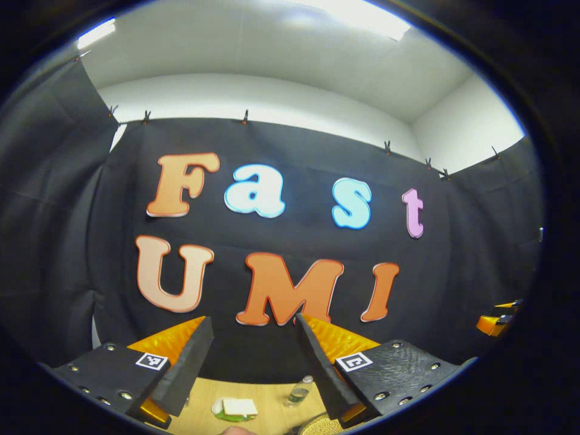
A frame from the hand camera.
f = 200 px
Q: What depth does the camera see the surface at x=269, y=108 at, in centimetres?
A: 94.1 centimetres
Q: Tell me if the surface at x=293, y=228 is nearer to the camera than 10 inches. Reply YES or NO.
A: NO
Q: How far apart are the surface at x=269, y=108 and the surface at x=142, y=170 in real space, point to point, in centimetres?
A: 78.0 centimetres
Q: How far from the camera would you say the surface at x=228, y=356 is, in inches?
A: 19.6 inches
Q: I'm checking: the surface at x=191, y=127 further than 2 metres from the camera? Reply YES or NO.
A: NO
